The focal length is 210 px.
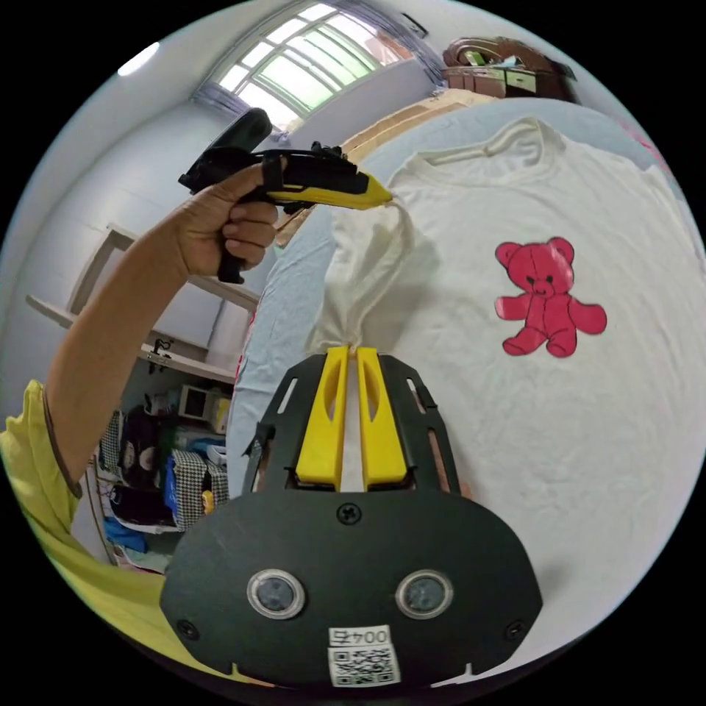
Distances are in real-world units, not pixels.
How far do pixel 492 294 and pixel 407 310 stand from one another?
9.6 cm

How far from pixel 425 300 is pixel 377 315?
0.063m

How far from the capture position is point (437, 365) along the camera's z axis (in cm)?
19.1

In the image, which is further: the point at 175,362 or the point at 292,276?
the point at 175,362

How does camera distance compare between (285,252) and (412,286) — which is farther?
(285,252)

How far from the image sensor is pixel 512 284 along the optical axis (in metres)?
0.160

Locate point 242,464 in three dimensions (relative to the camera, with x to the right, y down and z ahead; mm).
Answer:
(-254, 237, 391)

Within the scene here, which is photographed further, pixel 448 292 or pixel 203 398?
pixel 203 398

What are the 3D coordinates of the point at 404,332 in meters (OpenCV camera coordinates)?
(0.056, -0.031, 0.224)

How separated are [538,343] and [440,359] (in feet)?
0.310

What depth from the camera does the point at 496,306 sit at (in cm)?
16.7

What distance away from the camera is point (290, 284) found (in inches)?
18.60

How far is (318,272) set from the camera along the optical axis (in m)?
0.398

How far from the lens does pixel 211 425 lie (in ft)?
5.077

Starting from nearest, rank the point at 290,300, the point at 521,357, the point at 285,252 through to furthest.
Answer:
the point at 521,357 < the point at 290,300 < the point at 285,252

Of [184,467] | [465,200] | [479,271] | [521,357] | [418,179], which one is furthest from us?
[184,467]

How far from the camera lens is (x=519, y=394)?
0.448 feet

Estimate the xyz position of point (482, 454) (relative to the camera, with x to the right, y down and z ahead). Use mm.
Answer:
(107, 79, 142)

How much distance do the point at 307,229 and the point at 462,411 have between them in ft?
2.032

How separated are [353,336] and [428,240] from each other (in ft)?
0.541

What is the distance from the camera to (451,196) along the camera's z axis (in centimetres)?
23.5

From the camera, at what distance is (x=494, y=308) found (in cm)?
16.7

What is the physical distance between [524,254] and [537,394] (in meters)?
0.145
